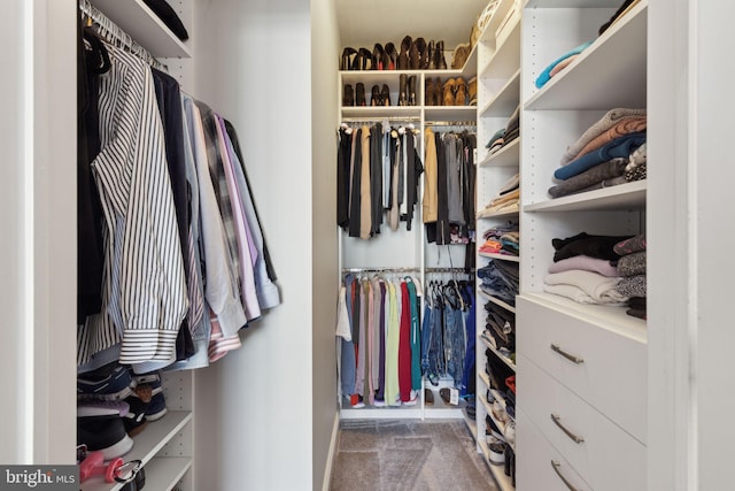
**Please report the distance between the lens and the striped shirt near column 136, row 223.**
89.7cm

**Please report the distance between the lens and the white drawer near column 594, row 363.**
105.2cm

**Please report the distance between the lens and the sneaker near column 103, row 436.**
102.8cm

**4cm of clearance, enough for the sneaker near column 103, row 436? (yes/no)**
No

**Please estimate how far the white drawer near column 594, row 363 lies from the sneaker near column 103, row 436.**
138.8cm

